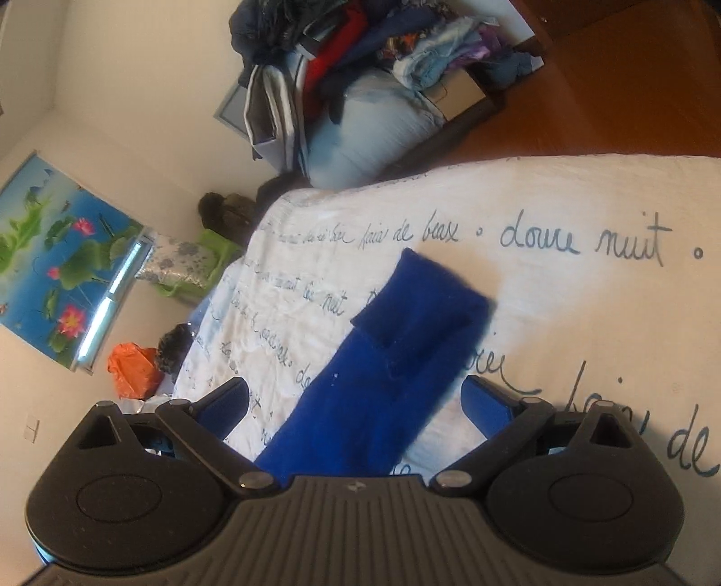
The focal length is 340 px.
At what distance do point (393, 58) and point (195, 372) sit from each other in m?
1.291

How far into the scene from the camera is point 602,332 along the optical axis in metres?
0.102

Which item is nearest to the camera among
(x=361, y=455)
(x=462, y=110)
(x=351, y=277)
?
(x=361, y=455)

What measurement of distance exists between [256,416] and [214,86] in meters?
2.156

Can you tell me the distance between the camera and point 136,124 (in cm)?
194.6

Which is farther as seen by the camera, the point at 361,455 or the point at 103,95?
the point at 103,95

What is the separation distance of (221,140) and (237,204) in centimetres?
55.1

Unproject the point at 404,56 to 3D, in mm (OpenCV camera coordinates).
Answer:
(185, -951, 1042)

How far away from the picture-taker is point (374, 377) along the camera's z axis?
187 mm

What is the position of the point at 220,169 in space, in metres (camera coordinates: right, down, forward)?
(-1.066, -1.036, 2.331)

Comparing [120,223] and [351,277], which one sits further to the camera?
[120,223]

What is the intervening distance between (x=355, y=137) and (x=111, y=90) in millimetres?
2108

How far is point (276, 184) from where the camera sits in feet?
5.298

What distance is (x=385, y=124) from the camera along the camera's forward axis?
4.028 ft

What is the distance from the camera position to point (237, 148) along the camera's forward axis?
2.126 metres

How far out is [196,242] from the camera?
2372mm

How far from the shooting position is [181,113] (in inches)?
73.61

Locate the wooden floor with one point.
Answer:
[630, 90]
